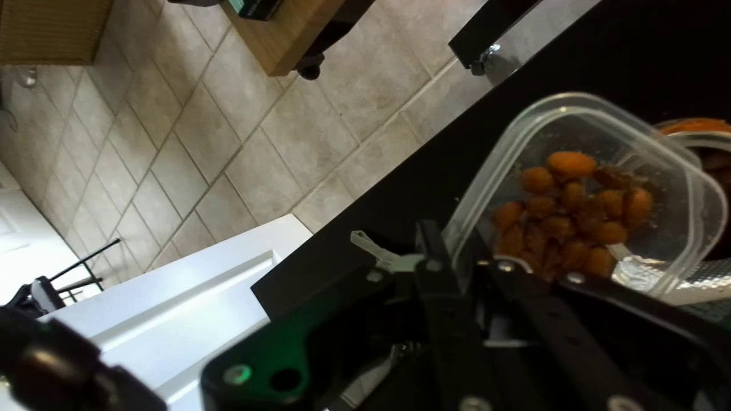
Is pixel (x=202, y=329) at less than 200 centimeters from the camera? Yes
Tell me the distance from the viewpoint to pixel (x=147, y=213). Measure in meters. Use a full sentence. The camera sees pixel (x=147, y=213) at a depth of 2.290 meters.
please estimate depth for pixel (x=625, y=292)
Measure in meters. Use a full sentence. The camera sees pixel (x=625, y=292) at a depth of 0.114 meters.
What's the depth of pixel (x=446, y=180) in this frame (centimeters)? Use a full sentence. Pixel (x=446, y=180) has a depth from the camera of 35.5 centimeters.
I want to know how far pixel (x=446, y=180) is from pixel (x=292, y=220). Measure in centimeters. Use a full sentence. A straight line from pixel (x=446, y=180) to pixel (x=292, y=220) would be 128.2 centimeters long.
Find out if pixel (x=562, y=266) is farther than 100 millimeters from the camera Yes
